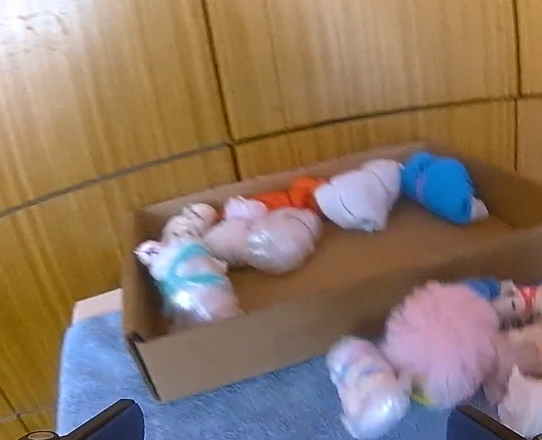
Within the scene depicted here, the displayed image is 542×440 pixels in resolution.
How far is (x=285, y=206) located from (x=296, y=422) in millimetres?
200

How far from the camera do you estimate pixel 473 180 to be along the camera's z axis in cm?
40.3

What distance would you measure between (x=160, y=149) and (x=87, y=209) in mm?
86

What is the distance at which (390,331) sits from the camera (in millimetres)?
223

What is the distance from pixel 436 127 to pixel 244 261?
249 millimetres

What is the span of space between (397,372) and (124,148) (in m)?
0.306

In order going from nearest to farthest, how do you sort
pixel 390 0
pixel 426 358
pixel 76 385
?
pixel 426 358 < pixel 76 385 < pixel 390 0

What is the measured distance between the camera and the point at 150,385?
0.237 m

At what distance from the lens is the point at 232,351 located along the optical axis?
9.18 inches

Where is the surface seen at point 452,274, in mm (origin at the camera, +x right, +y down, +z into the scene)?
(103, 29, 252)

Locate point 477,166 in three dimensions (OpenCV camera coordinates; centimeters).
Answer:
(18.6, -5.3, 39.7)

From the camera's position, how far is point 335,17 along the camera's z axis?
0.397m

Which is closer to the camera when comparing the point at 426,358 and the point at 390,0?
the point at 426,358

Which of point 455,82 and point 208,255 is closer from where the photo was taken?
point 208,255

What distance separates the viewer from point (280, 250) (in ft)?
1.130

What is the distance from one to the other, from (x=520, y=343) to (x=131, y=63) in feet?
1.171

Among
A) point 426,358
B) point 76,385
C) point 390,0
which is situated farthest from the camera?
point 390,0

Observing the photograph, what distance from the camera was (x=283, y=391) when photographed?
0.761 feet

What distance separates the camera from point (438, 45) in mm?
420

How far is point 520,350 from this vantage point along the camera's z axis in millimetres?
193

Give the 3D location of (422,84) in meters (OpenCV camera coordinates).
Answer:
(0.146, -0.139, 0.436)

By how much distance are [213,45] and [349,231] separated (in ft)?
0.663

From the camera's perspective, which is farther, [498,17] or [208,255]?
[498,17]
